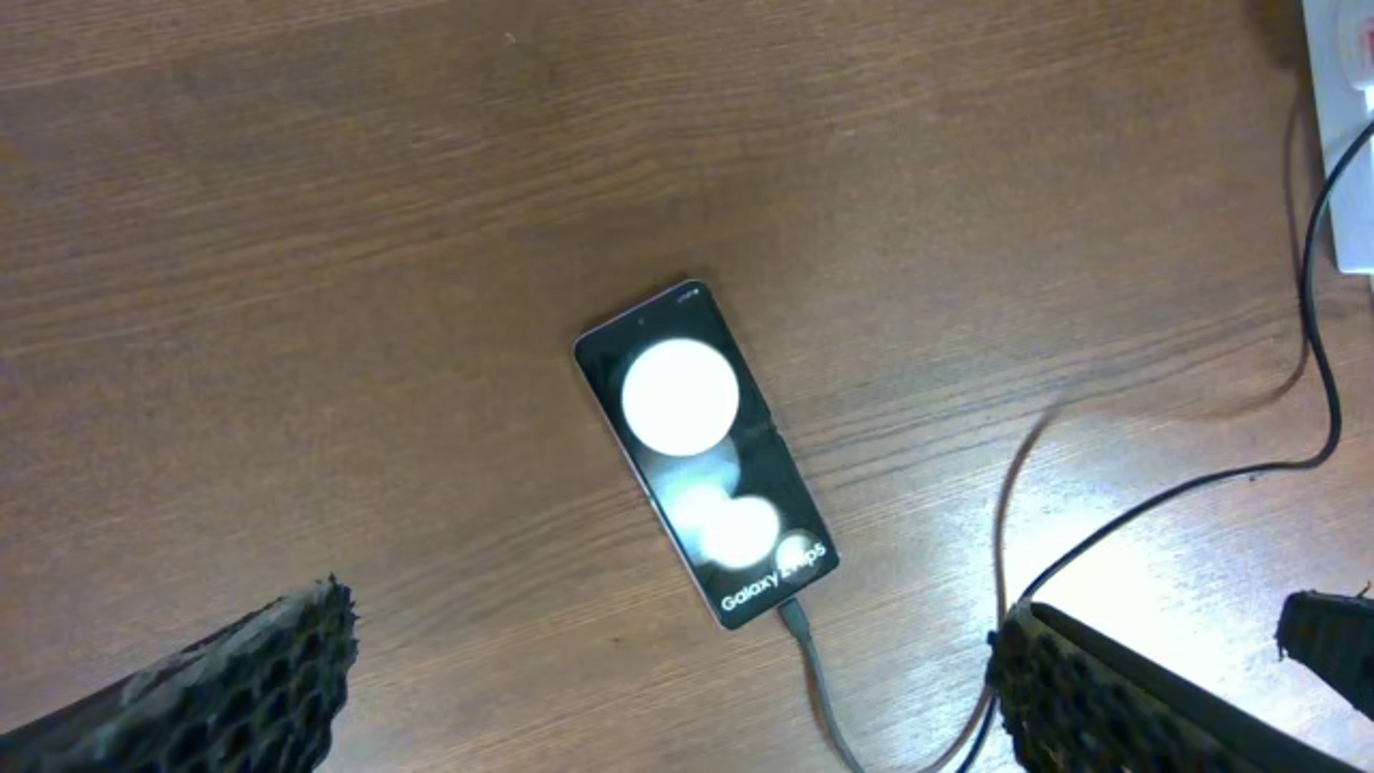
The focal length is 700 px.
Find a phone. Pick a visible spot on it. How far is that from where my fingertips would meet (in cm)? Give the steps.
Where the fingertips would meet: pixel (681, 634), depth ~ 9.5 cm
Phone: pixel (660, 361), depth ~ 32.8 cm
Forward = object depth - fingertip depth = 32.8 - 9.5 = 23.3 cm
Right of the fingertips ~ -1.2 cm
Down from the fingertips ~ -4.6 cm
Straight-line distance = sqrt(forward**2 + right**2 + down**2) = sqrt(23.3**2 + (-1.2)**2 + (-4.6)**2) = 23.8 cm
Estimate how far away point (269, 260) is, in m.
0.30
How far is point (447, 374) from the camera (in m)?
0.32
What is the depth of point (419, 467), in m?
0.32
